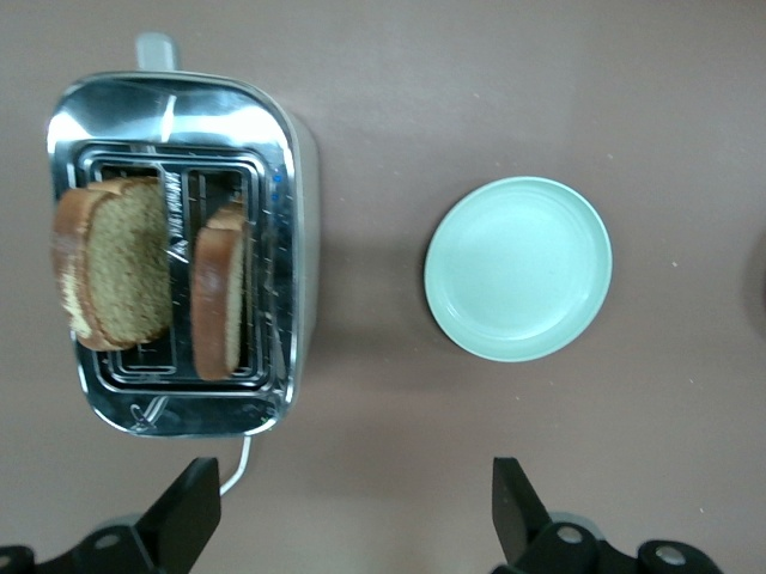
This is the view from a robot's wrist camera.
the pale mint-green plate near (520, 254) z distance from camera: 496mm.
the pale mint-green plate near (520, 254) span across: 199mm.
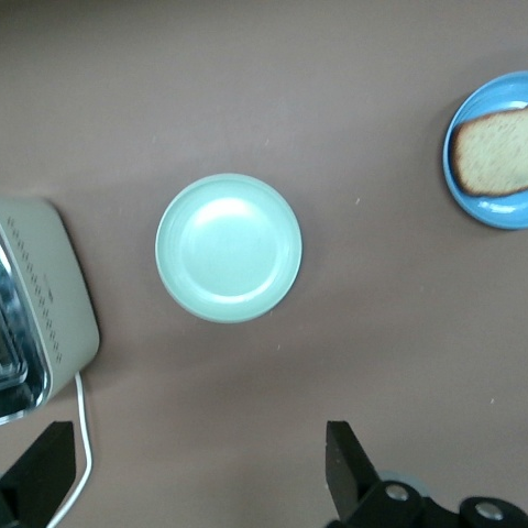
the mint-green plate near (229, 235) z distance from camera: 593mm.
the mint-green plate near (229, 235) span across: 198mm.
